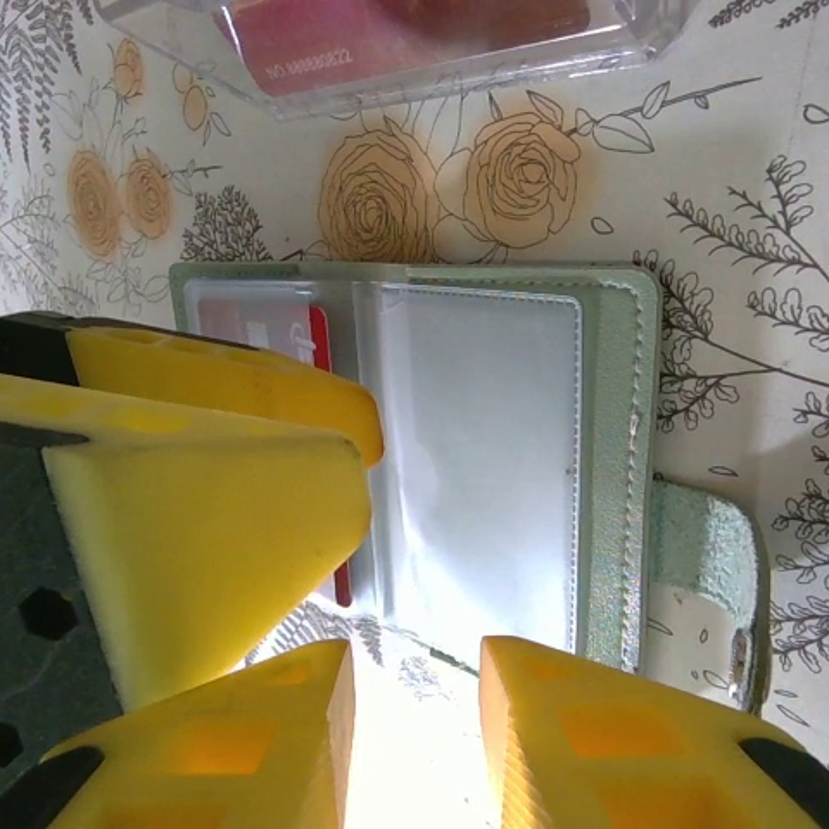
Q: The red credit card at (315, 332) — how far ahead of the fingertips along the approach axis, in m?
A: roughly 0.094 metres
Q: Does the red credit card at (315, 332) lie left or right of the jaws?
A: left
